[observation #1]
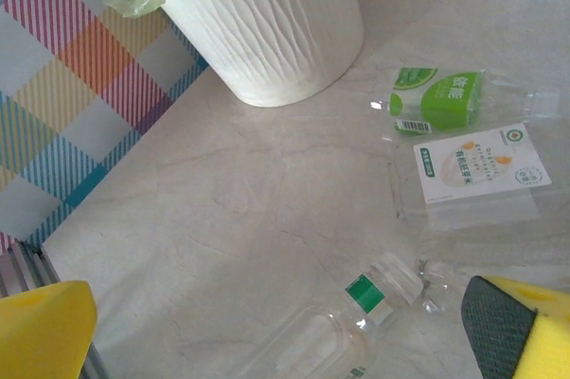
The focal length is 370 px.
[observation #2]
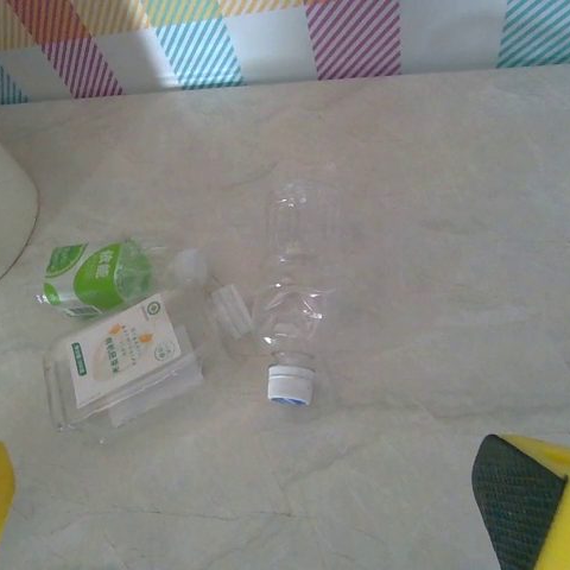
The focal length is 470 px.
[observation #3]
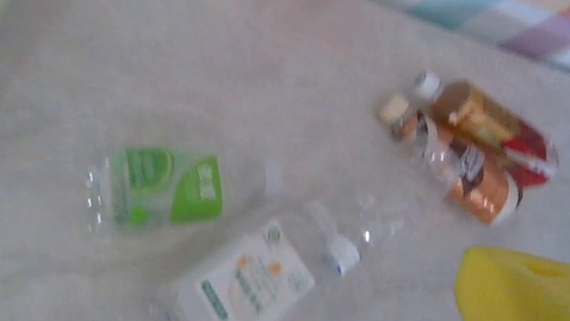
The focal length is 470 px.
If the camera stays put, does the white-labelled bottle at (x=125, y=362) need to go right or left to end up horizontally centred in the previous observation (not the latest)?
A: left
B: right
B
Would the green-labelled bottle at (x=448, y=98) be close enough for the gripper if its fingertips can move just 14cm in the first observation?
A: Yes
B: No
B
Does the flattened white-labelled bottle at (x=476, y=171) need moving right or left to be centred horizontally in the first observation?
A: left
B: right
A
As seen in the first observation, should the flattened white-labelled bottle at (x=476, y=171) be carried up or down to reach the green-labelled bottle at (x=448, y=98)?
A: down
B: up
B
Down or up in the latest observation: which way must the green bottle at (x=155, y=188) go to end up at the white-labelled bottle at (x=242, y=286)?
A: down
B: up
A
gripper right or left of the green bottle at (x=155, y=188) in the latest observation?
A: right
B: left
A
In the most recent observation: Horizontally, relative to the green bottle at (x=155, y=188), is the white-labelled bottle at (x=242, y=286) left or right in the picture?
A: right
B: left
A
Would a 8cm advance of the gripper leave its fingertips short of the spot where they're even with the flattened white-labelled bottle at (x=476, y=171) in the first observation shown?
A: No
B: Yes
B
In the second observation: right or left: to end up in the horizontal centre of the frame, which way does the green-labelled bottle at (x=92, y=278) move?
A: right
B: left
A
